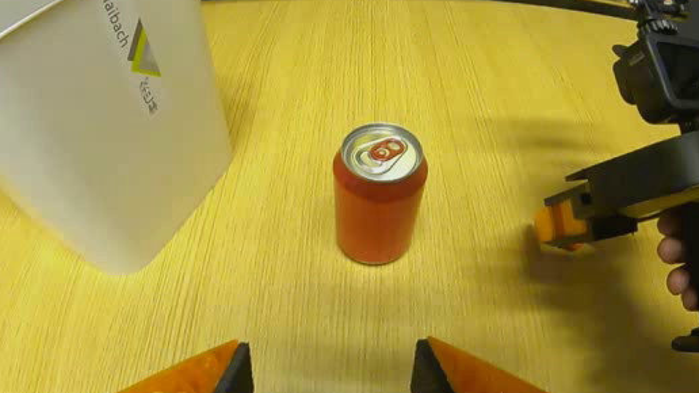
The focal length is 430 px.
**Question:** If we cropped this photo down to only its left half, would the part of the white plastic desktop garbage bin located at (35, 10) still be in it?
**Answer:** Yes

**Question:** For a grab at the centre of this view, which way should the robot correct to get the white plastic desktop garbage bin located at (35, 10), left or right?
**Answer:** Left

